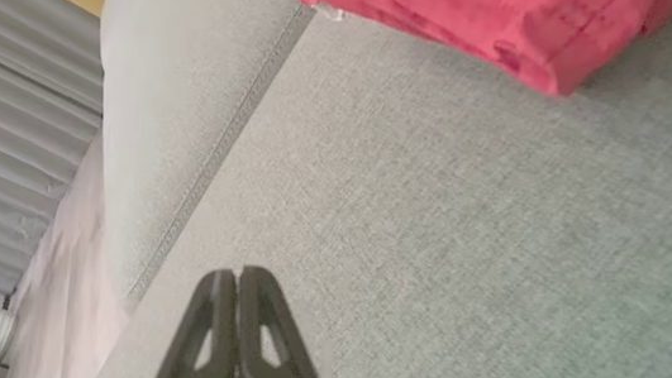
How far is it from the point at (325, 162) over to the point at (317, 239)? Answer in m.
0.041 m

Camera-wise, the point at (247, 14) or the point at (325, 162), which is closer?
The point at (325, 162)

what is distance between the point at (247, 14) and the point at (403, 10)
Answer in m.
0.450 m

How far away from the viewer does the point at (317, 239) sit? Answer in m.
0.255 m

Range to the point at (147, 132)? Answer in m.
0.702 m

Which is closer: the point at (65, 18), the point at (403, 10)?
The point at (403, 10)

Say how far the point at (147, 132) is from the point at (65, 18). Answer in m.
3.099 m

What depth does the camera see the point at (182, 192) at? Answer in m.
0.601 m

